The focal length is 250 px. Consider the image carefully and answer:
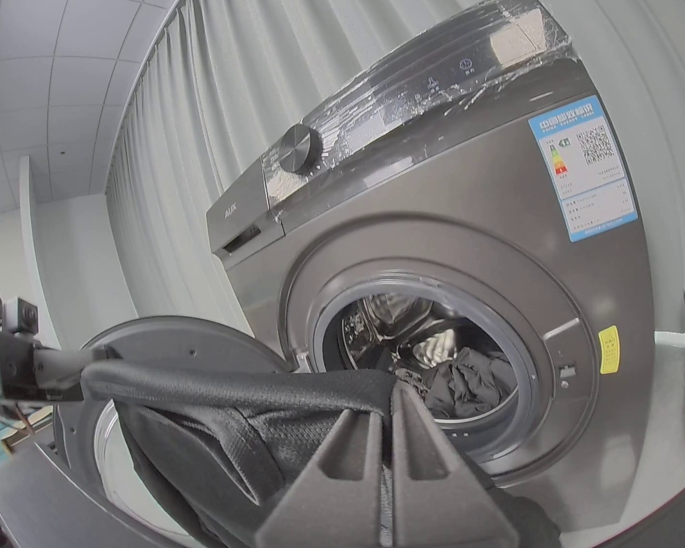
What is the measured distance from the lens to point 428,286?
0.846 feet

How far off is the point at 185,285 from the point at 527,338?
2062 millimetres

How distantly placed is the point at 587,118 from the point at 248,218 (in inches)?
16.64

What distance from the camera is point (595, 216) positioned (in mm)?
143

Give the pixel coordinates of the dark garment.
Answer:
[223, 434]

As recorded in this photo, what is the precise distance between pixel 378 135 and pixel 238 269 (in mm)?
346

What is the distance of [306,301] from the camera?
0.384 metres

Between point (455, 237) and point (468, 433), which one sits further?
point (468, 433)

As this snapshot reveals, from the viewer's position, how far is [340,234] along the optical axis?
0.302 meters

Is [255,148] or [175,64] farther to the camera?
[175,64]

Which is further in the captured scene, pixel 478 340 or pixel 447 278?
pixel 478 340

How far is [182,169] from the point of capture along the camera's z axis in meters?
1.409

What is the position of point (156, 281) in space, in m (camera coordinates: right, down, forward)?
(-1.763, 0.104, 2.161)

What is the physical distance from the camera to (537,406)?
0.740 ft

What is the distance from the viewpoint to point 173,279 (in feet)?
6.197

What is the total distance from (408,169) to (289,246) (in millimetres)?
197

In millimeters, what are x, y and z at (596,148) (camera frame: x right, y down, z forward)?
(201, -98, 125)

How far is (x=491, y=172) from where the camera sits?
183 millimetres
